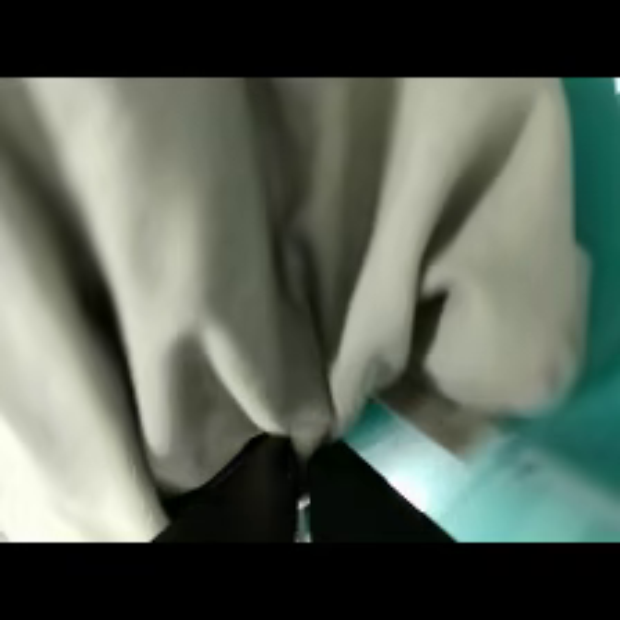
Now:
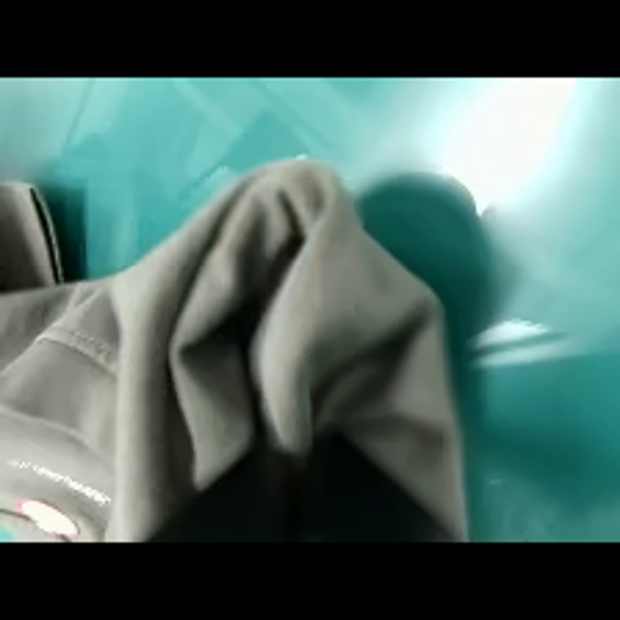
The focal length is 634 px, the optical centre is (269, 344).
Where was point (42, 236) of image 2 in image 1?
out of view
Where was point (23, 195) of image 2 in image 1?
out of view
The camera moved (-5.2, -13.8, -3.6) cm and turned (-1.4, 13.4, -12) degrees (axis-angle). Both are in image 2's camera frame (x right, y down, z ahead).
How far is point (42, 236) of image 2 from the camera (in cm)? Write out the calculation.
Match in image 1: out of view, so can't triangulate
Estimated depth ~ 22.0 cm
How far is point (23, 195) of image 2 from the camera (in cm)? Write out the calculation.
Match in image 1: out of view, so can't triangulate
Estimated depth ~ 22.1 cm
